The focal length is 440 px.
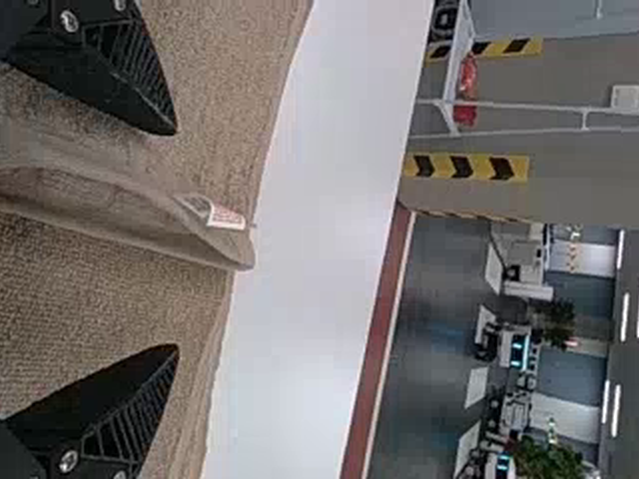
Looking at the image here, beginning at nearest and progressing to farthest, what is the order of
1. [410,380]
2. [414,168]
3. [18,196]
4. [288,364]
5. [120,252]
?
[18,196]
[120,252]
[288,364]
[414,168]
[410,380]

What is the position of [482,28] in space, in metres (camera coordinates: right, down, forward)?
(0.841, -1.088, 2.168)

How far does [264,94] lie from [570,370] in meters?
13.095

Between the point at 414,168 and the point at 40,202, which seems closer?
the point at 40,202

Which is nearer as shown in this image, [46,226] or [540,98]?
[46,226]

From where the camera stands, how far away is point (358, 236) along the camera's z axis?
16.59 inches

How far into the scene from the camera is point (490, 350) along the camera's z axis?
21.512ft

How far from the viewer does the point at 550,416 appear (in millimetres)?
10950

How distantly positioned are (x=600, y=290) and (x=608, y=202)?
35.498 feet

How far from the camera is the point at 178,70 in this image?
211mm

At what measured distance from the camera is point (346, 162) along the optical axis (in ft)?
1.263

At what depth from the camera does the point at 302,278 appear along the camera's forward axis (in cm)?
34.4

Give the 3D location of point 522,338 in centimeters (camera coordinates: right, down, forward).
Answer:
(299.2, 145.8, 618.7)

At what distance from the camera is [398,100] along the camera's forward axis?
468 mm

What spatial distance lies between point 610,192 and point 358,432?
1.962 meters

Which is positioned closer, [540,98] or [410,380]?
[540,98]

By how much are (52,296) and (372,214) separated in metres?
0.315

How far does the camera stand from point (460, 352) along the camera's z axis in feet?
16.981

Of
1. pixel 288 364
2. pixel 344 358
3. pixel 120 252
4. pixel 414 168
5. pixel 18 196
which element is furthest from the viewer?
pixel 414 168

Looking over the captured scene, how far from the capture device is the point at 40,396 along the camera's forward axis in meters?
0.174

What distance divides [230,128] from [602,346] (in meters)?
12.999

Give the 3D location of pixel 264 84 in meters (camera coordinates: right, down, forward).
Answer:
(-0.032, -0.092, 0.260)

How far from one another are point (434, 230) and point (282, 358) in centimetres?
346.7
